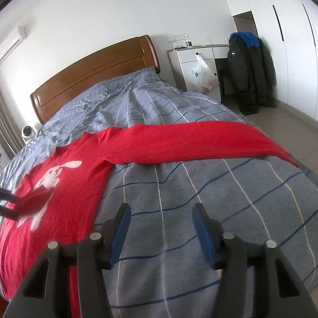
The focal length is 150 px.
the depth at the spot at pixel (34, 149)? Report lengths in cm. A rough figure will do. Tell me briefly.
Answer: Roughly 74 cm.
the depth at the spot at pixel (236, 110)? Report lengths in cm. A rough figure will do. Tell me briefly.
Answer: Roughly 150 cm.
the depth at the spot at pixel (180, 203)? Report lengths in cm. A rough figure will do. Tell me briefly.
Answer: Roughly 17 cm.
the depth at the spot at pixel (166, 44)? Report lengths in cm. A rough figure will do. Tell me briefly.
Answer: Roughly 155 cm.
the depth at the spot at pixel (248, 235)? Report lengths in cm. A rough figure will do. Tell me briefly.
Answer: Roughly 10 cm.
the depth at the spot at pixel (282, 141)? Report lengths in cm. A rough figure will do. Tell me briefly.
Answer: Roughly 94 cm.
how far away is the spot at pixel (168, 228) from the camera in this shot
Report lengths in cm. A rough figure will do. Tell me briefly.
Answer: Roughly 15 cm.
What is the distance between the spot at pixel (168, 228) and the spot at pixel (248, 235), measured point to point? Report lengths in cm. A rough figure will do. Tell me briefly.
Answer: Best guess: 8 cm.
